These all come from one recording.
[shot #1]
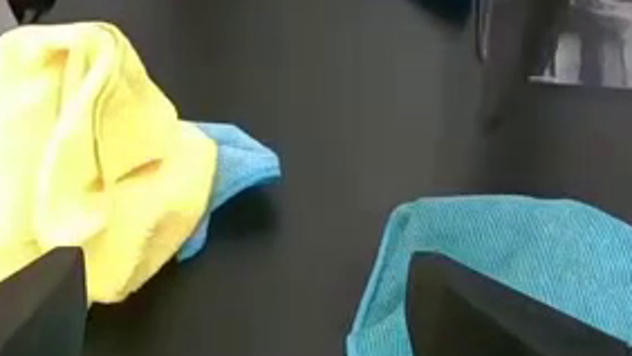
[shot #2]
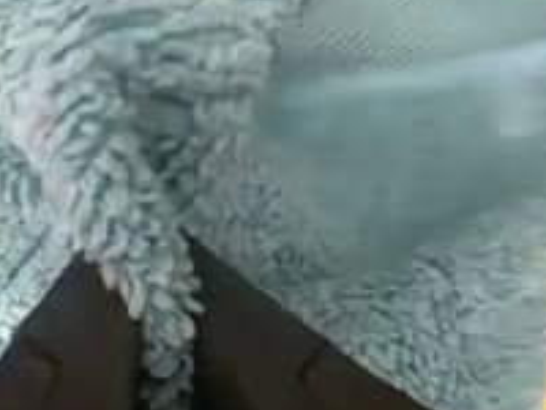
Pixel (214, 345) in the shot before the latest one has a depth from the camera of 35 centimeters.
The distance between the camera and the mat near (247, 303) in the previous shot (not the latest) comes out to 36 centimeters.
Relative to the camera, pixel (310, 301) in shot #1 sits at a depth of 36 centimeters.
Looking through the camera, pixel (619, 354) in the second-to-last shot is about 8 centimeters away.
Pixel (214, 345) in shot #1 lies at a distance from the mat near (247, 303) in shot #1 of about 3 centimeters.
